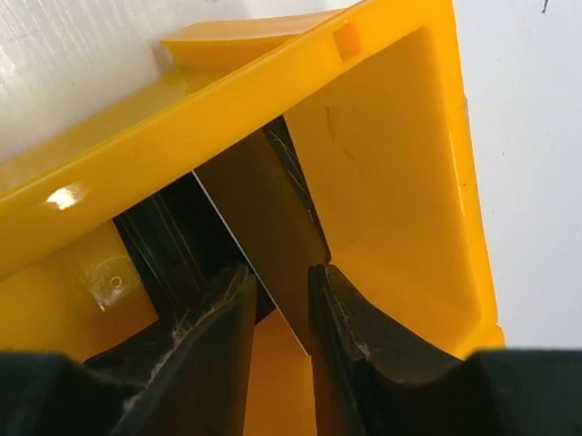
Pixel column 391, row 291 and pixel column 274, row 112: which one is nearer to the camera?
1) pixel column 391, row 291
2) pixel column 274, row 112
Answer:
2
Pixel column 100, row 341 and pixel column 416, row 127: which one is nearer to the camera?
1) pixel column 100, row 341
2) pixel column 416, row 127
Answer:
2
Where along the depth axis is pixel column 41, row 69, counting from the camera?
1) 50 mm
2) 133 mm
3) 81 mm
Answer:
2
In this picture, how far from the camera is pixel column 227, row 23?
1) 601 mm
2) 293 mm
3) 70 mm
4) 143 mm
Answer:
4
Distance between pixel column 116, row 224 and pixel column 416, row 127 please
1) 142 mm
2) 213 mm
3) 320 mm
4) 94 mm
Answer:
4
What's the distance to pixel column 116, row 224 from the camera position?
1) 152 mm
2) 107 mm
3) 216 mm
Answer:
1
What's the distance between pixel column 391, row 291 and pixel column 41, row 69?
1) 287 mm
2) 134 mm
3) 612 mm
4) 63 mm
Answer:
2
Determine the distance from pixel column 100, row 341 to pixel column 227, row 23.
1) 203 mm
2) 108 mm
Answer:
2
